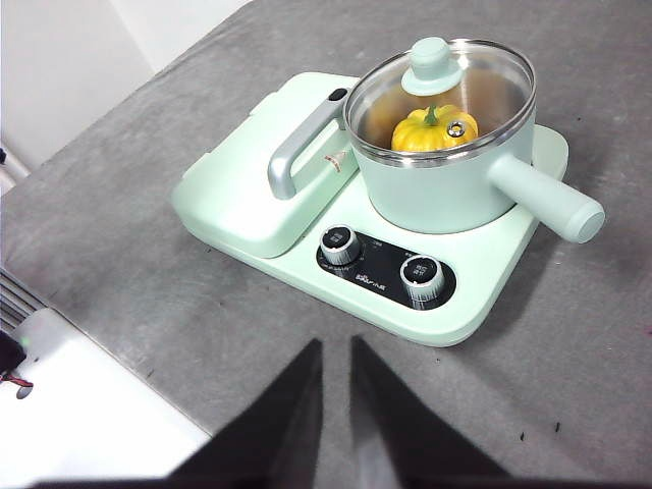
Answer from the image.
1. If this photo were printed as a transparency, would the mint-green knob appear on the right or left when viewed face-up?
right
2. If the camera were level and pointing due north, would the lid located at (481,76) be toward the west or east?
east
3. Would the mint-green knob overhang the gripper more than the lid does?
no
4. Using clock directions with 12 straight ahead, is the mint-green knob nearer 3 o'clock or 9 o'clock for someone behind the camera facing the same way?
3 o'clock
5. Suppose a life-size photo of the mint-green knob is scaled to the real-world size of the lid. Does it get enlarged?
yes
